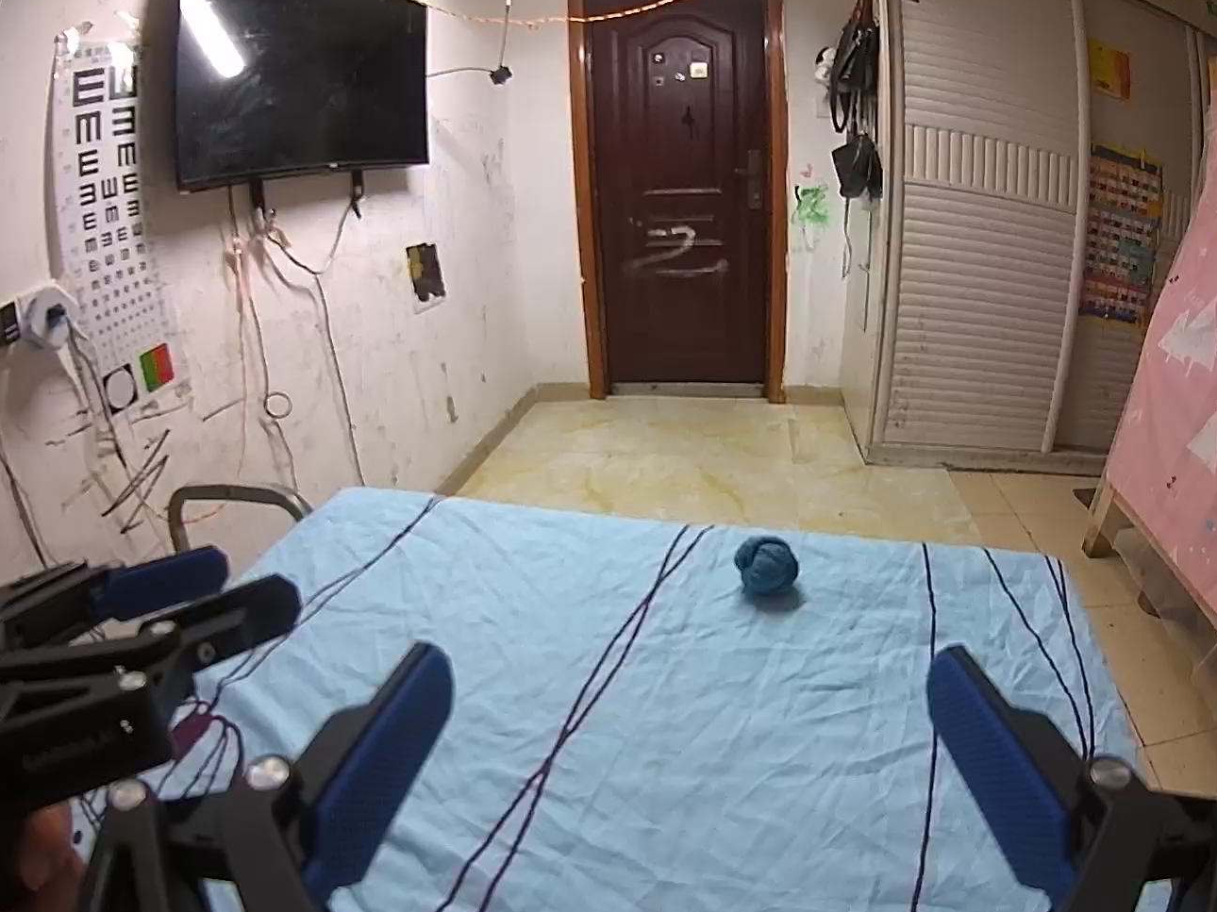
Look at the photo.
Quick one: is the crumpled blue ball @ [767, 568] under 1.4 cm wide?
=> Nope.
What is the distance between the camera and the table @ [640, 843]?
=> 20.1 cm.
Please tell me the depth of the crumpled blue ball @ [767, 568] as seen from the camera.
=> 32.5 cm.
